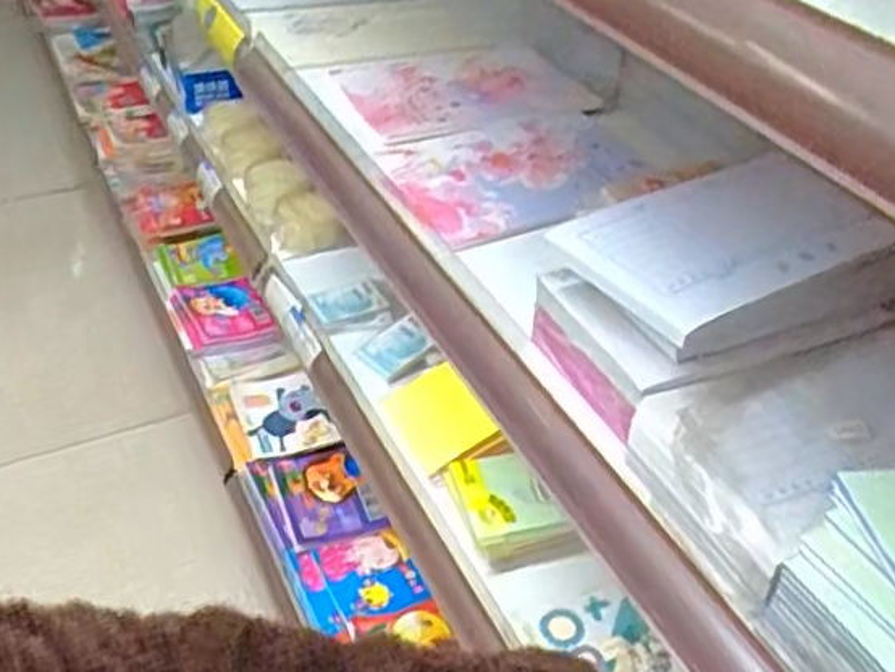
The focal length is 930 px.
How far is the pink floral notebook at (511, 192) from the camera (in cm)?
72.5
